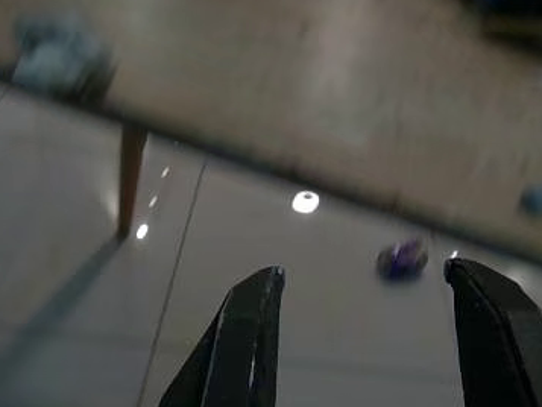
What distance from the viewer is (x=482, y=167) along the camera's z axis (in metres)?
0.31

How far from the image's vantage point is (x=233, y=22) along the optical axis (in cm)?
43.2

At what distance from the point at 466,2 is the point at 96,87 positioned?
0.39m

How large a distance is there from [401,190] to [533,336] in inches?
8.24

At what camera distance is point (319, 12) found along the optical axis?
47.5 cm

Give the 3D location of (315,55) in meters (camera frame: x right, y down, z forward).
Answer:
(0.029, -0.097, 0.403)

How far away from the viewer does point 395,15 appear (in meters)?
0.50

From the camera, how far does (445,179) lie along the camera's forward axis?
0.30 metres

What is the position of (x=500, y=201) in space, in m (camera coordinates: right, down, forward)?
(0.111, -0.001, 0.291)

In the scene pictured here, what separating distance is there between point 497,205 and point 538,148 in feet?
0.25

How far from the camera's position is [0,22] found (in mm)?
379

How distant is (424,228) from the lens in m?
0.29

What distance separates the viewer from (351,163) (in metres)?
0.30

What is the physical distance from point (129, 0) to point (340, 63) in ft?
0.52

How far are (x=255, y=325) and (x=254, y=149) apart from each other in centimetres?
21.6

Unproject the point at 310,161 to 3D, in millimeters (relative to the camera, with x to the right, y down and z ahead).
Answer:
(19, -20, 296)

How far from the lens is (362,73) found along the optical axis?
1.282 ft
